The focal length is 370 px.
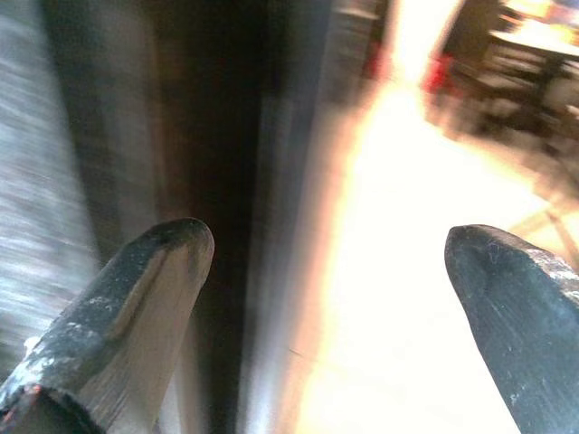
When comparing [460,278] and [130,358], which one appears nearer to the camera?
[130,358]

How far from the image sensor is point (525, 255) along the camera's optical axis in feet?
0.22

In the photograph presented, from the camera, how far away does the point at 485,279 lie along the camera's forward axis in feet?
0.26

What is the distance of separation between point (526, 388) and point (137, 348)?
7.2 cm

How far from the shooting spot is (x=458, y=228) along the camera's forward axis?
3.78 inches

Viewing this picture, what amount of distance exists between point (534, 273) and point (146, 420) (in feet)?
0.25

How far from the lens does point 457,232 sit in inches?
3.72

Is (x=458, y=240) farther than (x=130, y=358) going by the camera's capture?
Yes

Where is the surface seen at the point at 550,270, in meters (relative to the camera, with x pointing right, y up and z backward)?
(0.047, -0.010, -0.065)

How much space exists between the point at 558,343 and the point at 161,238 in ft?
0.25

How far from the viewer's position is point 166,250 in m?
0.07

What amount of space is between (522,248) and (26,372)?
0.286 feet

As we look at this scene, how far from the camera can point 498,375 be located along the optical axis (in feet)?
0.25

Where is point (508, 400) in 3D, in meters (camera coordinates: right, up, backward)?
(0.044, -0.037, -0.072)

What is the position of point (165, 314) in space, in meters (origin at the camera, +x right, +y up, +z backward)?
(-0.024, -0.020, -0.071)

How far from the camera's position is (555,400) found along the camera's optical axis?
0.210ft

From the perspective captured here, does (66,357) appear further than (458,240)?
No

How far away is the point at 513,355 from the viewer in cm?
7.4

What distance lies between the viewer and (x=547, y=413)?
0.07 metres

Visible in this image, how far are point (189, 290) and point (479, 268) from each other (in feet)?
0.22
